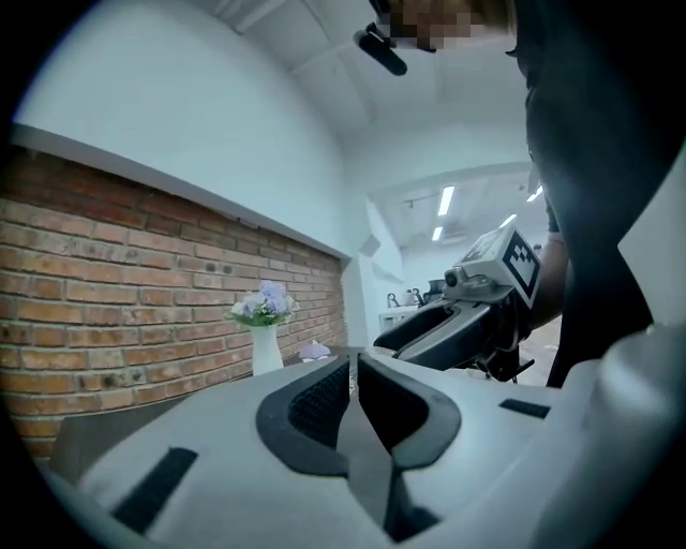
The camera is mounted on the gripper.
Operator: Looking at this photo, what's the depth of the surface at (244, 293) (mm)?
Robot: 628 millimeters
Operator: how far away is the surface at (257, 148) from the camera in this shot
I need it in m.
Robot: 0.592 meters
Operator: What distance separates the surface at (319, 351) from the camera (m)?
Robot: 0.363 meters
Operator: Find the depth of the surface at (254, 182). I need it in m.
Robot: 0.581 meters
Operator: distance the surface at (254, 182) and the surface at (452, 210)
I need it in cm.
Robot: 403.8 centimeters
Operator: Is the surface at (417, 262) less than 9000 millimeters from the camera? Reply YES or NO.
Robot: YES
